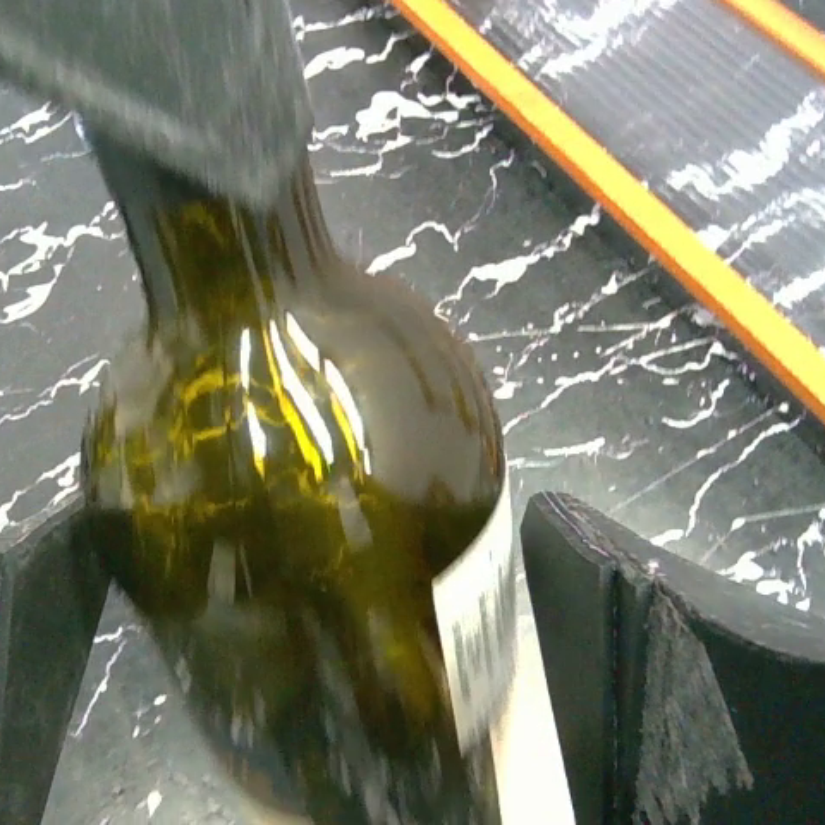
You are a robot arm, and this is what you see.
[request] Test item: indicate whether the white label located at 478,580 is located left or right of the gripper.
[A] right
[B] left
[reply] A
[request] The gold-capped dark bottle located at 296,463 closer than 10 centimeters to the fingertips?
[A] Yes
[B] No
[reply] A
